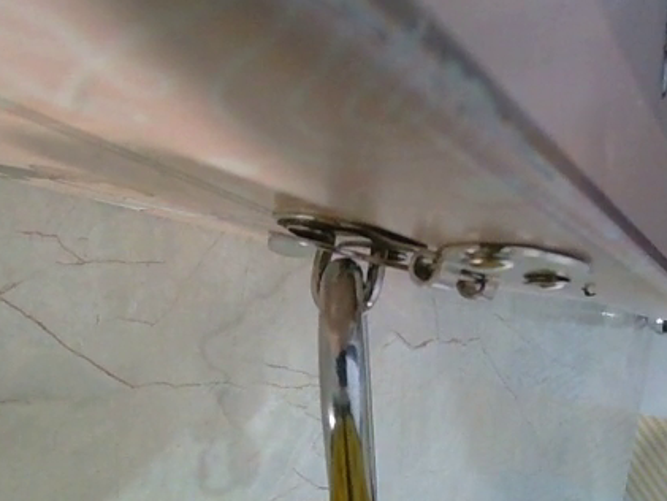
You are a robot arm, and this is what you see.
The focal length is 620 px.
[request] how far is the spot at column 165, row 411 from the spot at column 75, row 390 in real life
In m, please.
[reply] 0.021 meters
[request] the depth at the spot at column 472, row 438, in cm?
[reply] 24.5 centimeters
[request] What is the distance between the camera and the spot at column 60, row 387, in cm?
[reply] 10.5 centimeters
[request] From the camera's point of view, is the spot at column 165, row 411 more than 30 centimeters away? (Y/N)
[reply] N
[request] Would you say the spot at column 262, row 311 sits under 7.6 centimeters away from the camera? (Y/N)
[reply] N
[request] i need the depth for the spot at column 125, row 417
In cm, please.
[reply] 11.5 centimeters
